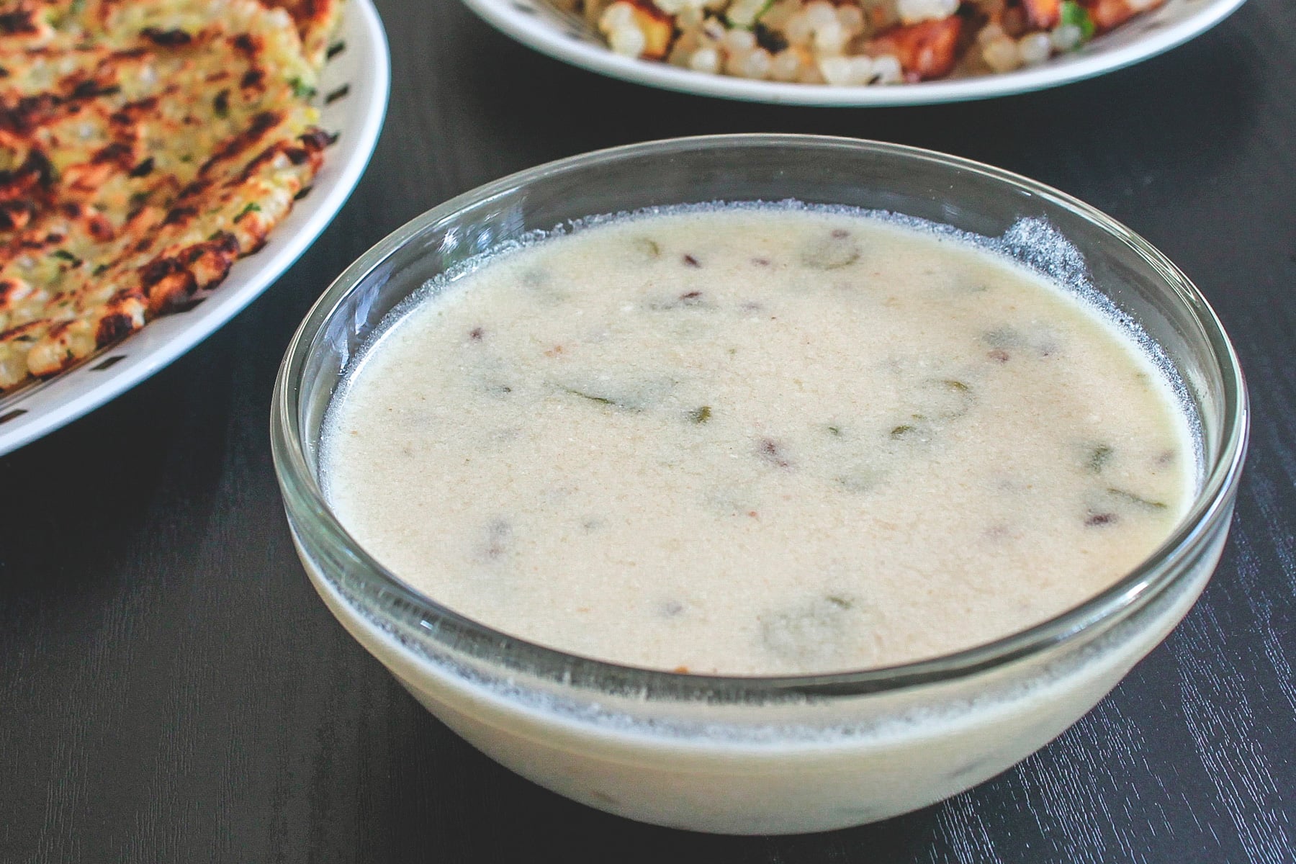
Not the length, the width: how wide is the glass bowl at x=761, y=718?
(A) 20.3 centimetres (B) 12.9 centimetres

B

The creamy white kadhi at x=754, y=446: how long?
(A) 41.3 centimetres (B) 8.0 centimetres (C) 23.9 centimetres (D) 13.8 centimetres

D

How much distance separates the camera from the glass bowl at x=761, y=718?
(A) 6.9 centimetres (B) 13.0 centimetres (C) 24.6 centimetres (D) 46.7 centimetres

C

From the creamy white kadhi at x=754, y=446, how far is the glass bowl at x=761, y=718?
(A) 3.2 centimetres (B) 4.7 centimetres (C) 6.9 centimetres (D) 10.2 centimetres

C

